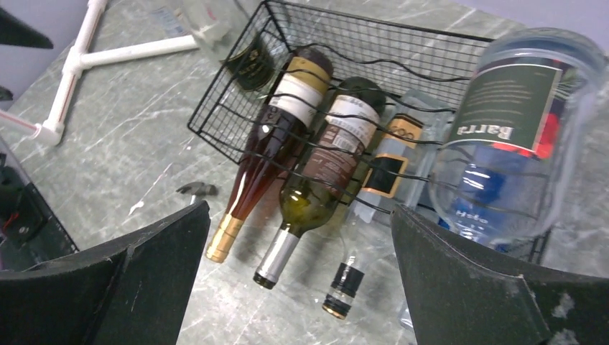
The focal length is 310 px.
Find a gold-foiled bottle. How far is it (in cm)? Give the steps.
Position in the image: (284, 121)
Opposite edges: (211, 259), (320, 53)
Size in the image = sqrt((320 - 211)^2 + (259 - 53)^2) = 233 px
Real size ≈ 32.0 cm
Distance = focal length * real size / size in the image = 310 * 32.0 / 233 = 42.6 cm
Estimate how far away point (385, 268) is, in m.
0.393
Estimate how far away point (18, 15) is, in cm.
68.2
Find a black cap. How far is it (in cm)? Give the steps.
Position in the image: (350, 276)
Opposite edges: (336, 274), (359, 285)
Size in the image = sqrt((359 - 336)^2 + (285 - 274)^2) = 25 px
Real size ≈ 2.8 cm
Distance = focal length * real size / size in the image = 310 * 2.8 / 25 = 34.7 cm
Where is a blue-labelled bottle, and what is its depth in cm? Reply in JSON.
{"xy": [506, 159], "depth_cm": 21.2}
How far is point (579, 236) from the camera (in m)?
0.350
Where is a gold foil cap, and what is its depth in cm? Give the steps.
Position in the image: (231, 224)
Opposite edges: (213, 260), (233, 218)
Size in the image = sqrt((233 - 213)^2 + (260 - 218)^2) = 47 px
Real size ≈ 6.0 cm
Distance = focal length * real size / size in the image = 310 * 6.0 / 47 = 39.6 cm
